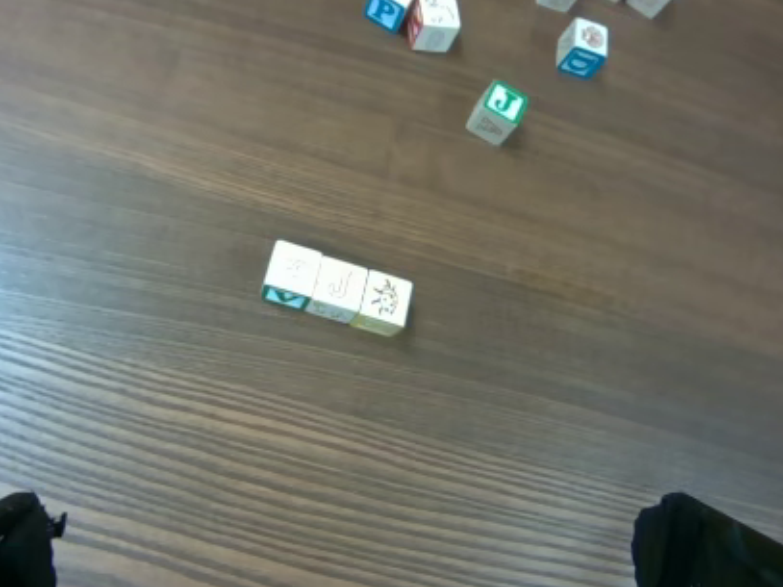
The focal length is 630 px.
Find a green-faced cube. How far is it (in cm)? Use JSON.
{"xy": [291, 274], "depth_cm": 37.9}
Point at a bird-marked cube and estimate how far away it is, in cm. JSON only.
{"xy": [497, 114], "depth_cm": 45.7}
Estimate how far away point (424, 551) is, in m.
0.379
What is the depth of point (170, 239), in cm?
39.7
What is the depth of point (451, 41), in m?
0.484
